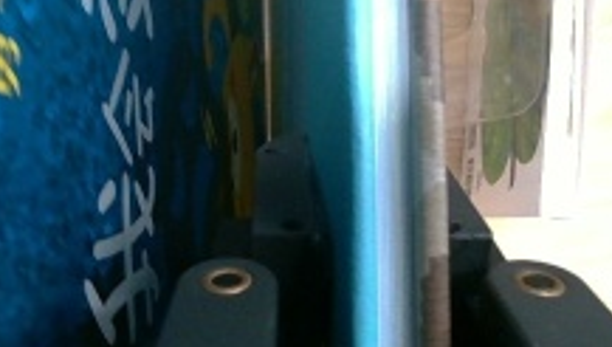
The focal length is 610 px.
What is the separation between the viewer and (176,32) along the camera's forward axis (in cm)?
13.7

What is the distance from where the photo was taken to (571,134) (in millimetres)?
257

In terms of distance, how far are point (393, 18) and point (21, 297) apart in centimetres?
5.6

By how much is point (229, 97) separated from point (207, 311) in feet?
0.419

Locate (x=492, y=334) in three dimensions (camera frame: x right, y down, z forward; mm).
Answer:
(22, 19, 74)

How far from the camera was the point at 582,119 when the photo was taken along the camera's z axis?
25.8 cm

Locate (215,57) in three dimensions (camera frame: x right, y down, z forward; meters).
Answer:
(-0.026, -0.033, 0.173)

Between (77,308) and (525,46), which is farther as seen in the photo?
(525,46)

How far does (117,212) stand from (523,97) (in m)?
0.217

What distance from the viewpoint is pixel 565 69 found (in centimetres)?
25.7

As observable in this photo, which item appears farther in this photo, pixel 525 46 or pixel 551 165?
pixel 525 46

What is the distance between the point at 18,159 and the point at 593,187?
423 mm

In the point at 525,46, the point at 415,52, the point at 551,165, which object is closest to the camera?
the point at 415,52

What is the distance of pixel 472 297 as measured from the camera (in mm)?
81

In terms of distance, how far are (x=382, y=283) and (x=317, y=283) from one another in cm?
1.8

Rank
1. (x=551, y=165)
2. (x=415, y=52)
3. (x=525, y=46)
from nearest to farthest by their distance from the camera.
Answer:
(x=415, y=52) → (x=551, y=165) → (x=525, y=46)

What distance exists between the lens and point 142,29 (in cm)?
11.5

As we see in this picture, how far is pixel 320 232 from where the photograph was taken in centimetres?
8.4

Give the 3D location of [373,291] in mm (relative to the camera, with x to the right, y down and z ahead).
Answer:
(7, 13, 67)

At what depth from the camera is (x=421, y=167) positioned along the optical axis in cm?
6.7

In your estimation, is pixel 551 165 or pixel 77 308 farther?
pixel 551 165

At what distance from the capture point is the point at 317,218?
88 millimetres
